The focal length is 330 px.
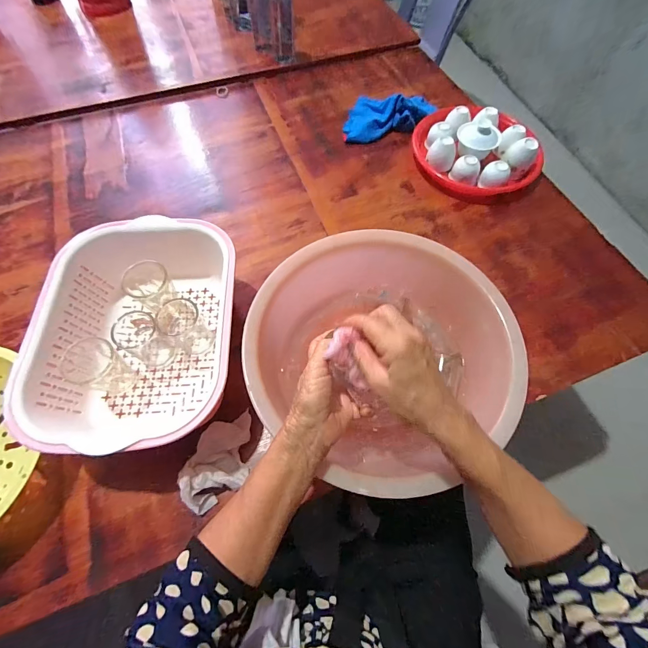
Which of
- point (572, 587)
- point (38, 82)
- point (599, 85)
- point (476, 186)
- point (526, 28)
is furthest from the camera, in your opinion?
point (526, 28)

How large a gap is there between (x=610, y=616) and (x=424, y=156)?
700mm

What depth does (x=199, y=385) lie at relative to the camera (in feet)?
1.53

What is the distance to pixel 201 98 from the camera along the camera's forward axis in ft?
2.55

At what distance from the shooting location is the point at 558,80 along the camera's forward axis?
136.1cm

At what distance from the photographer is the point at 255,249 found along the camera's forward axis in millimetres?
580

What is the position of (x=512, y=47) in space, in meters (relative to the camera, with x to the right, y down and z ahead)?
(0.834, -1.222, 1.464)

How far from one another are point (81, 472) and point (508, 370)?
54.4cm

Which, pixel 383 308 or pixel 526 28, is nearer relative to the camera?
pixel 383 308

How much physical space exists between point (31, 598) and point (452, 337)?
23.71 inches

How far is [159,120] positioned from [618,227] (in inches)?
65.32

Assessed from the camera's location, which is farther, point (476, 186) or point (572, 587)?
point (476, 186)

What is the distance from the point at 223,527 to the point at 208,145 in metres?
0.71

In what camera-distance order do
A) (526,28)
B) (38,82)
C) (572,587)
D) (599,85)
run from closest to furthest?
(572,587), (38,82), (599,85), (526,28)

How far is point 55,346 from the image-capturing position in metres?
0.41

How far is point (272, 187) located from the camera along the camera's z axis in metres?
0.64

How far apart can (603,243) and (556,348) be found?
0.792 ft

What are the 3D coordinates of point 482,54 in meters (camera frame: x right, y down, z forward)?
(0.759, -1.294, 1.591)

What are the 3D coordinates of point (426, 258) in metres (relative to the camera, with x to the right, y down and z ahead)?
(0.146, -0.093, 0.471)

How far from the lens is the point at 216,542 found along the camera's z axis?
0.28 metres

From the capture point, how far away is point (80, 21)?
98.8 centimetres

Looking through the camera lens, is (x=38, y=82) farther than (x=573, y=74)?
No

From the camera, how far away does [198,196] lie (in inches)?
24.62
